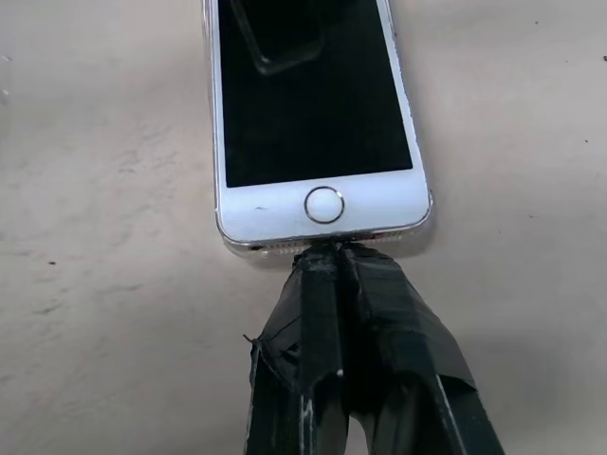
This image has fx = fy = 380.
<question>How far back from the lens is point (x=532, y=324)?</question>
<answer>0.102 metres</answer>
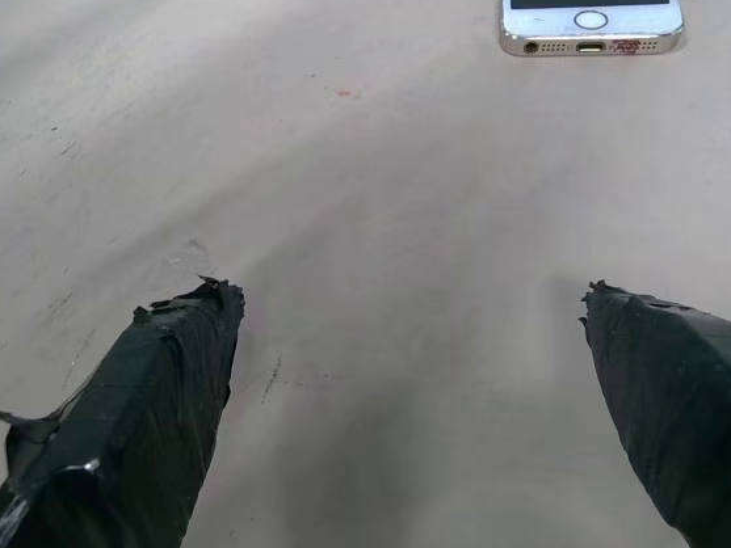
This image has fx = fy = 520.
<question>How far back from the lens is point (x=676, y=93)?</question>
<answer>0.152 metres</answer>
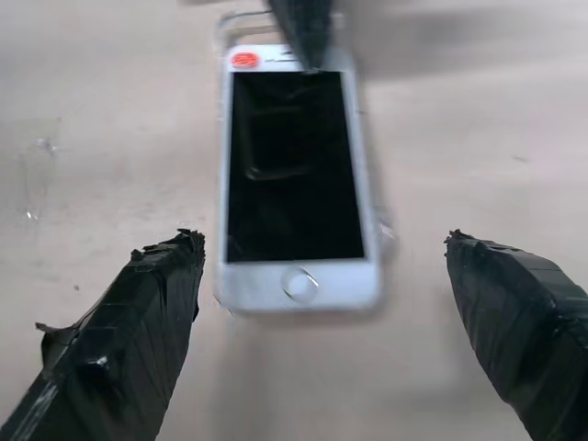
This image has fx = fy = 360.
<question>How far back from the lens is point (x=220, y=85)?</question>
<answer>0.162 metres</answer>
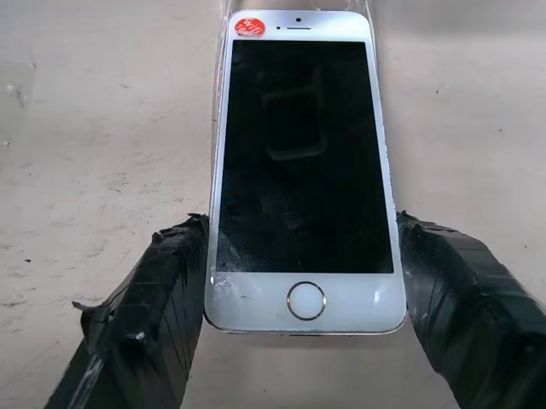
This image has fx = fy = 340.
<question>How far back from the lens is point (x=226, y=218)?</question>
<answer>0.100 metres</answer>
